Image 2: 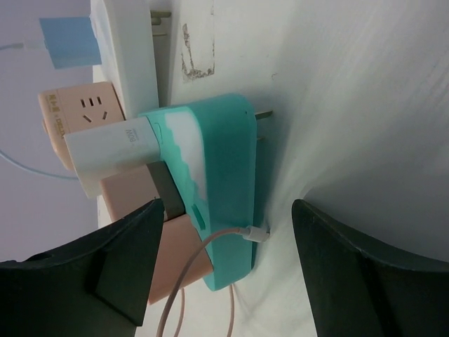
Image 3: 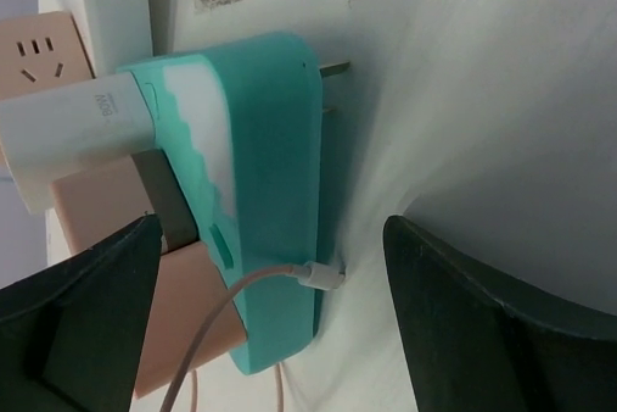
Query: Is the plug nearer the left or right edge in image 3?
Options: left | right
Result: left
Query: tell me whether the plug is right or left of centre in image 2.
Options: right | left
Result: left
